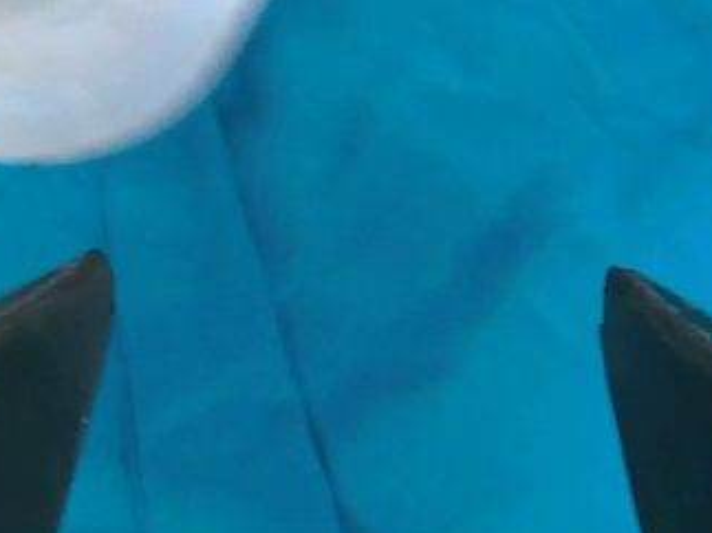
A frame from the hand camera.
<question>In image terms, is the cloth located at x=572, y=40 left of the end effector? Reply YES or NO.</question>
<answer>NO</answer>
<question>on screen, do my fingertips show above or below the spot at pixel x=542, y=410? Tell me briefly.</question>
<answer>The fingertips appear above the spot at pixel x=542, y=410 in the 2D image.</answer>
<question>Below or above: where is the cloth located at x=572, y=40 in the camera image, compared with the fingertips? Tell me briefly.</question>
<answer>In the camera image, the cloth located at x=572, y=40 is above the fingertips.</answer>
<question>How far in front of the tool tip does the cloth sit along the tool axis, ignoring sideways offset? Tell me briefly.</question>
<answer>Roughly 0.143 m ahead of the tips.</answer>
